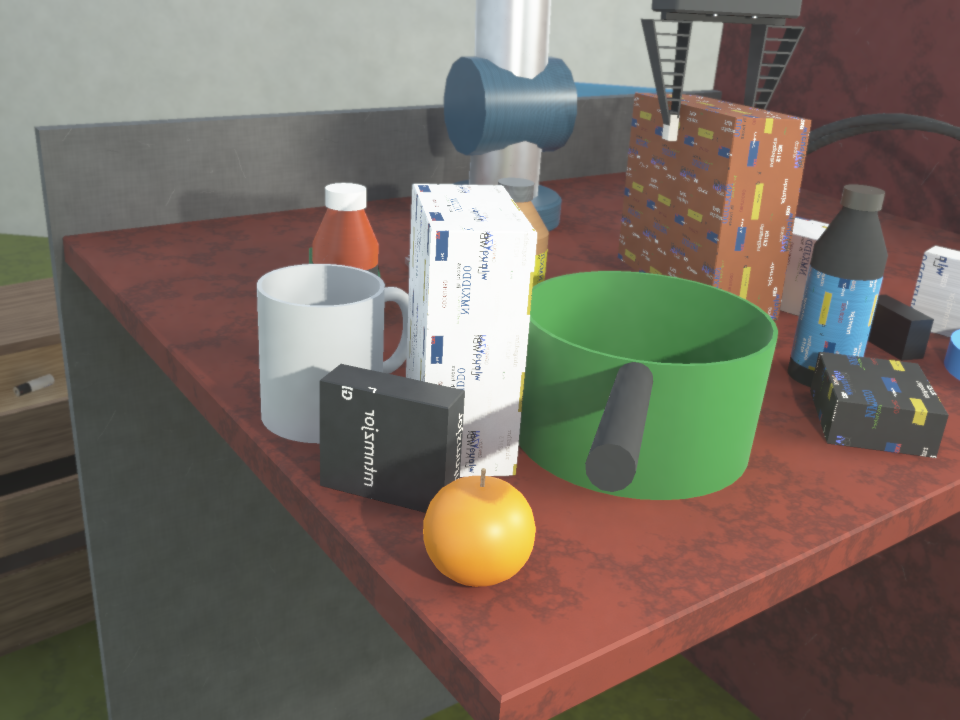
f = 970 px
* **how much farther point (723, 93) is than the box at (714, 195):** 77 cm
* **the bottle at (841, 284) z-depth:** 75 cm
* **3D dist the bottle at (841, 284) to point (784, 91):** 78 cm
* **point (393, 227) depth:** 112 cm
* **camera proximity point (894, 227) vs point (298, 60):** point (894, 227)
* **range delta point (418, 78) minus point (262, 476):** 288 cm
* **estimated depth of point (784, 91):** 142 cm
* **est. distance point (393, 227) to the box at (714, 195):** 47 cm
